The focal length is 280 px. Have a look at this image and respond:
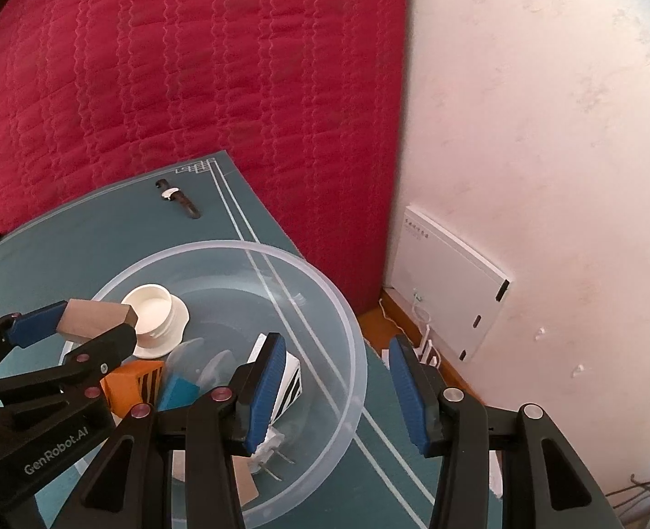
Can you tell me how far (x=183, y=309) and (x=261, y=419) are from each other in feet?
0.564

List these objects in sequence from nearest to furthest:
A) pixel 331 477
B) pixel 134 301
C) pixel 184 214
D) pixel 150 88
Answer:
pixel 331 477
pixel 134 301
pixel 184 214
pixel 150 88

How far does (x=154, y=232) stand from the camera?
0.318m

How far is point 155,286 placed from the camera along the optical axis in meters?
0.205

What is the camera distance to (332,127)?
2.047 ft

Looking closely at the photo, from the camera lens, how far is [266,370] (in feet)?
0.296

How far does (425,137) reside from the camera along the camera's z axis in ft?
2.188

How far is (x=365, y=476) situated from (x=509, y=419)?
10.7 cm

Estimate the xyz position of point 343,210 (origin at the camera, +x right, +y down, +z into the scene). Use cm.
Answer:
(5.2, -14.8, 77.5)

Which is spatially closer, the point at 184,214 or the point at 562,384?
the point at 184,214

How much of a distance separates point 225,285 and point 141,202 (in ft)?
0.923

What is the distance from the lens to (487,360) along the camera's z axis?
2.203ft

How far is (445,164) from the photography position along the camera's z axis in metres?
0.641

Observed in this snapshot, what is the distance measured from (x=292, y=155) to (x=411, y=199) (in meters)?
0.377

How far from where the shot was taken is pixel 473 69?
45.6 centimetres

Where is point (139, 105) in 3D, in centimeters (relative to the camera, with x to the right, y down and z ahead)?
(-36.7, -31.3, 40.8)

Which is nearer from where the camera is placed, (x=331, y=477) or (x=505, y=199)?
(x=331, y=477)
